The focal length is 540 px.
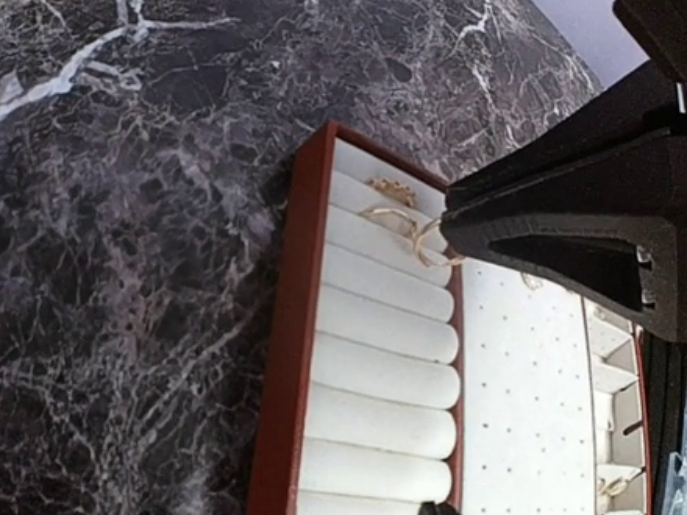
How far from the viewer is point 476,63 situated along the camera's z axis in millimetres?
323

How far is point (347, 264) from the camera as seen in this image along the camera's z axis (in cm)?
16.4

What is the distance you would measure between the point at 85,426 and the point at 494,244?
12.5 centimetres

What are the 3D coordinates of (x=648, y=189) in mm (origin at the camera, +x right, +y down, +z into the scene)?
(66, -14, 102)

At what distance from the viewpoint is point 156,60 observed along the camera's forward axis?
17.8cm

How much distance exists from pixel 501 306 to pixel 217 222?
0.112 meters

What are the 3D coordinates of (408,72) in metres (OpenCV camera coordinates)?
(0.035, -0.097, 0.270)

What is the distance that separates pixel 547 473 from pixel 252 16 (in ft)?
0.735

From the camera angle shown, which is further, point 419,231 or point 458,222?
point 419,231

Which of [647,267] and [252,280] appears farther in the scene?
[252,280]

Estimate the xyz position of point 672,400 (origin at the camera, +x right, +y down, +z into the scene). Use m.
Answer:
(0.239, 0.102, 0.329)

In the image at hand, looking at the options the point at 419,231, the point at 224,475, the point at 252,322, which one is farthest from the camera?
the point at 419,231

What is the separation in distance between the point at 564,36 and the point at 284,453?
550mm

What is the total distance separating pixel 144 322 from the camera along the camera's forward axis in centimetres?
14.2

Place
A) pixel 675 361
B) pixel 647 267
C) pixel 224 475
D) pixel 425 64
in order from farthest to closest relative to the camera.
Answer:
pixel 675 361 → pixel 425 64 → pixel 224 475 → pixel 647 267

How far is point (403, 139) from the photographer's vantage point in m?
0.243

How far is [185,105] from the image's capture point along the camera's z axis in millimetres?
178

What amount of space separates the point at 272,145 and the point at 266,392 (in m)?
0.091

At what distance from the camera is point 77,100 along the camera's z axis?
153 mm

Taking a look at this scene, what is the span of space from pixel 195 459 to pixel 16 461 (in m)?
0.049

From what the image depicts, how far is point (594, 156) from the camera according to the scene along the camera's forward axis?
122mm

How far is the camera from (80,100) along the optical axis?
0.506 ft

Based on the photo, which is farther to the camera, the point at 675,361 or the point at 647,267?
the point at 675,361
